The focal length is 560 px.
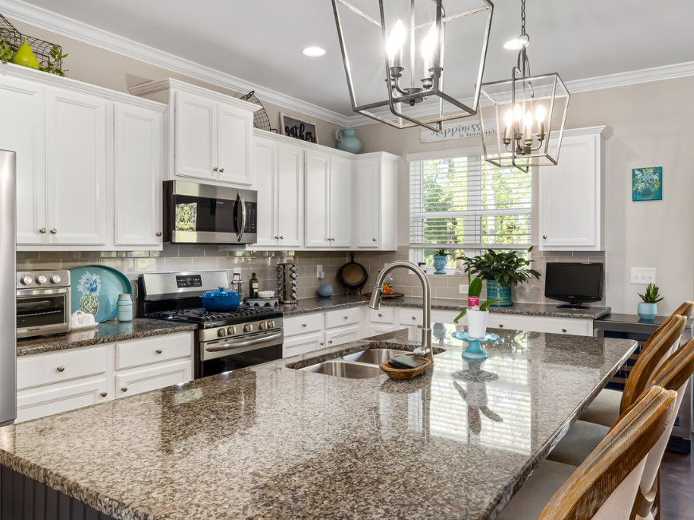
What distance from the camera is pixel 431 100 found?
4.65m

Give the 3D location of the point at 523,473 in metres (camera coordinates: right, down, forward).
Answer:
(0.34, 0.41, 1.08)

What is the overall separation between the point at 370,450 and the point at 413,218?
4201mm

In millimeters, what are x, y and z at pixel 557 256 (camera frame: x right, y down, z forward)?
(1693, -28, 4475)

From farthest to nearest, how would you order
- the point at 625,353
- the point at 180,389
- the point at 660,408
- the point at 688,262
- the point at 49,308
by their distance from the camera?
the point at 688,262 > the point at 49,308 > the point at 625,353 > the point at 180,389 > the point at 660,408

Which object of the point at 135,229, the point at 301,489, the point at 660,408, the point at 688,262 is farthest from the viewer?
the point at 688,262

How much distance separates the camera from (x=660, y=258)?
4.07 m

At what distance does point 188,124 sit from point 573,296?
9.92 feet

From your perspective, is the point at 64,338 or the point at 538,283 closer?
the point at 64,338

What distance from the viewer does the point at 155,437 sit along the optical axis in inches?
49.2

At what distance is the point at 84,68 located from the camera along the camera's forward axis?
11.0 ft

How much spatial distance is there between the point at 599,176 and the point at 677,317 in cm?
218

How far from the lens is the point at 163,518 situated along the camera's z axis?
86 centimetres

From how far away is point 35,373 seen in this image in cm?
256

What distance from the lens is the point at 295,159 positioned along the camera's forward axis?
454 cm

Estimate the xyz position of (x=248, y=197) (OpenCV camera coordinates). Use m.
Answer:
(-0.72, -0.46, 4.03)

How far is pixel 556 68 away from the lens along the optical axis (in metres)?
4.03

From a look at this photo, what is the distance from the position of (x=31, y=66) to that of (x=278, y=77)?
1.82 meters

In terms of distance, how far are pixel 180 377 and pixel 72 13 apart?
2154 millimetres

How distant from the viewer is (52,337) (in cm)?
280

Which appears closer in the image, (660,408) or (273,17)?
(660,408)

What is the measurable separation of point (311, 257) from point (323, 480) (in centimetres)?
419

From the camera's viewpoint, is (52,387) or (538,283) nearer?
(52,387)
